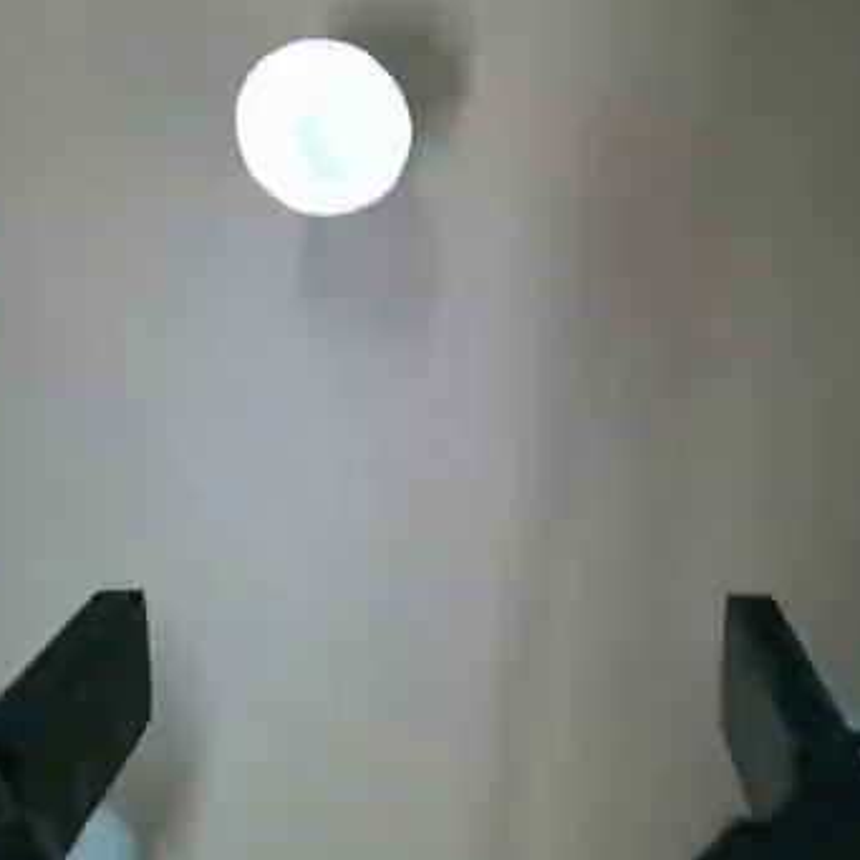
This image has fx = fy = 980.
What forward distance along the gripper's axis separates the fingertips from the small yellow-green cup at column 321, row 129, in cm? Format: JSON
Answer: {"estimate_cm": 27.8}
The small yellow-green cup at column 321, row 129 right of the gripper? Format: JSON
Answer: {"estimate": false}
